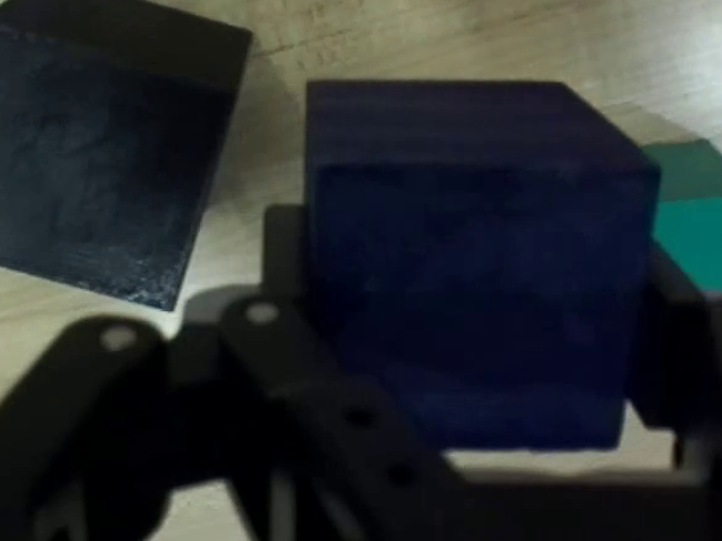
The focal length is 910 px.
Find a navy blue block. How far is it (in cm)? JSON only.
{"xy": [479, 262], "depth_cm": 13.6}
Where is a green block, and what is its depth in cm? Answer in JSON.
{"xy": [711, 242], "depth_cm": 25.3}
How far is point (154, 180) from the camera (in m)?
0.23
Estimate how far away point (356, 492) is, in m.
0.08
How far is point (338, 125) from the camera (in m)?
0.15
